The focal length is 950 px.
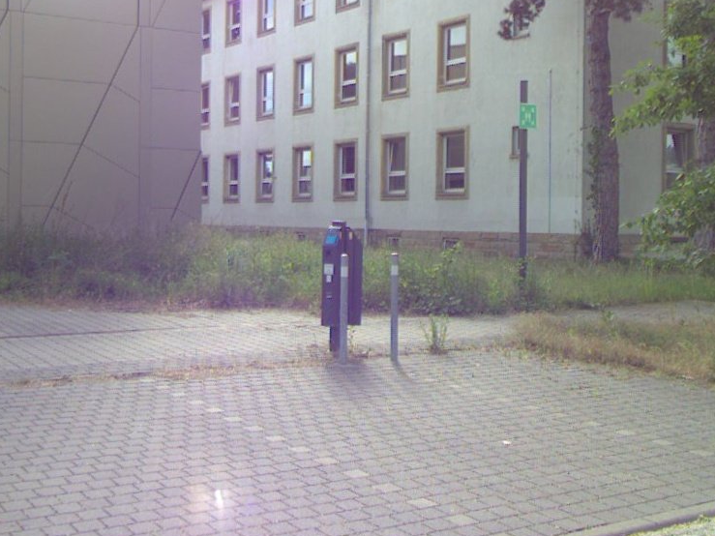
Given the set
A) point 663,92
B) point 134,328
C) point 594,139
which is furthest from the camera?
point 594,139

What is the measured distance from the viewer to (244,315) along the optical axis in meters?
12.6

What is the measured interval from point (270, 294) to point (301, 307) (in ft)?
3.26

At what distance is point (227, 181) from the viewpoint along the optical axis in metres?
43.9

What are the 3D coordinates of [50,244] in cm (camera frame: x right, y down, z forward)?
(-495, -35, 1492)

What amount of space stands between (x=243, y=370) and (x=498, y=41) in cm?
2242

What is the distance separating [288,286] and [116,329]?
397 cm

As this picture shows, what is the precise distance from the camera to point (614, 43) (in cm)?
2788

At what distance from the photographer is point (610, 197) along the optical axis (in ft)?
77.0

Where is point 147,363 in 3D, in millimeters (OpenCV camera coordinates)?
(-2006, 874, 8972)

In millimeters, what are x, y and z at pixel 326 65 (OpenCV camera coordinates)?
(-1231, -7521, 36618)

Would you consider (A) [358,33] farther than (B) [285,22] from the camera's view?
No

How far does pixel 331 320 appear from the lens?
10.6m

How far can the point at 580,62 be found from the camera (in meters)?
27.1

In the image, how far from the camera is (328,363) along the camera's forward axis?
31.7ft

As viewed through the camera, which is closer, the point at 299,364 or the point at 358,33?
the point at 299,364

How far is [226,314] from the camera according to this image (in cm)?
1254

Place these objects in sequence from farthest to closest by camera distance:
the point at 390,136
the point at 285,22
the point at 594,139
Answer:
1. the point at 285,22
2. the point at 390,136
3. the point at 594,139

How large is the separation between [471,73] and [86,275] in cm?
1883

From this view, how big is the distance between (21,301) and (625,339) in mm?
7838

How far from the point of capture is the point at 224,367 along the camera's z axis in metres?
9.07

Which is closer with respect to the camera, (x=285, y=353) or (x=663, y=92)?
(x=285, y=353)

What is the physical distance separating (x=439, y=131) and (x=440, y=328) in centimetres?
2090
